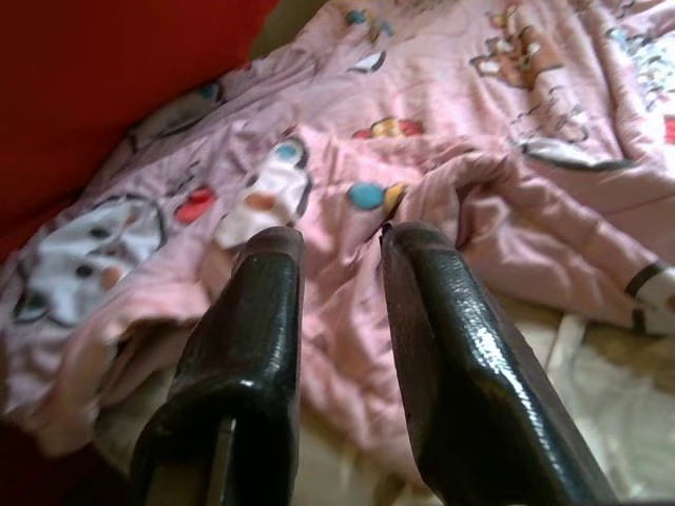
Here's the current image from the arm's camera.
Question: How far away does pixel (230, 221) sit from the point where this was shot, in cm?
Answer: 43.3 centimeters

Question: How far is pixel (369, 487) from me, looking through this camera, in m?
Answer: 0.337 meters

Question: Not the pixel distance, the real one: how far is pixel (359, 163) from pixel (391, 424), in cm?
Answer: 29.2 centimeters

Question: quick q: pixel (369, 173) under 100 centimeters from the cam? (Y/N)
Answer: Y

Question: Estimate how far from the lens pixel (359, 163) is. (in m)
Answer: 0.500 meters

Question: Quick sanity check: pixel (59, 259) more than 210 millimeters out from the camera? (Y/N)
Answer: Y

